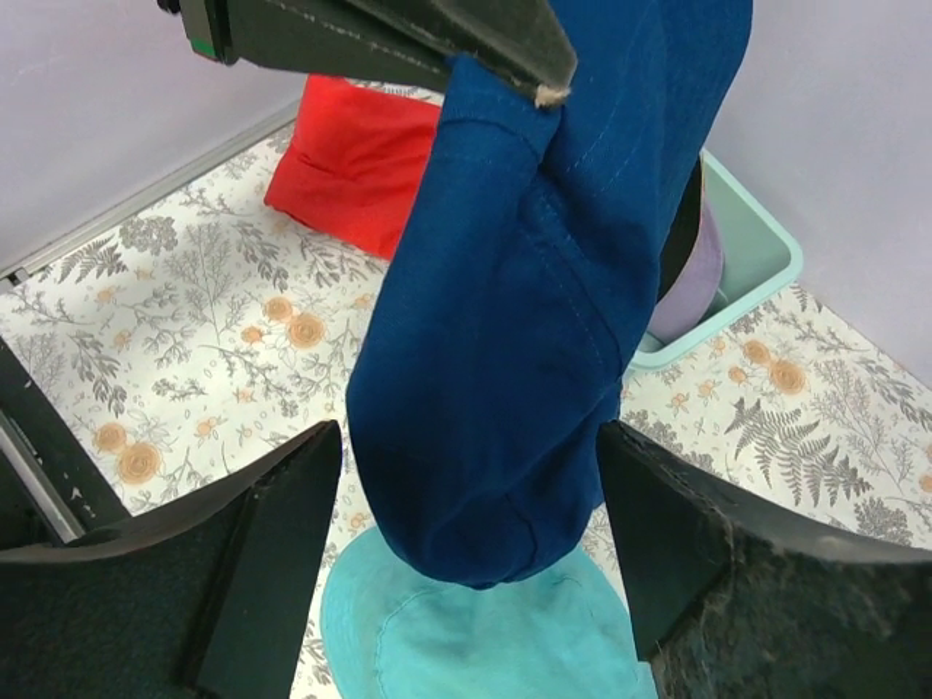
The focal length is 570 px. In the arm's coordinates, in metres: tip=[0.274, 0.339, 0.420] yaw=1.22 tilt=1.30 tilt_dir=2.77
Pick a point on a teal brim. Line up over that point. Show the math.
Teal brim: pixel (405, 634)
Spot straight below the gripper: (468, 427)
Offset right in the picture ≈ -0.021 m
Offset up in the picture ≈ -0.056 m
Picture right, in the arm's axes = (cos(yaw), sin(yaw)) = (cos(1.22), sin(1.22)) = (0.344, 0.939)
Picture up, in the arm's axes = (-sin(yaw), cos(yaw)) = (-0.939, 0.344)
Move = offset right × picture right + offset up × picture up = -0.021 × (0.344, 0.939) + (-0.056) × (-0.939, 0.344) = (0.045, -0.039) m
New position = tip + move = (0.274, 0.339) + (0.045, -0.039) = (0.319, 0.300) m
Length of the move = √(0.045² + (-0.039)²) = 0.060 m
Lined up before moving (within 0.02 m)? 0.060 ≥ 0.02, so no
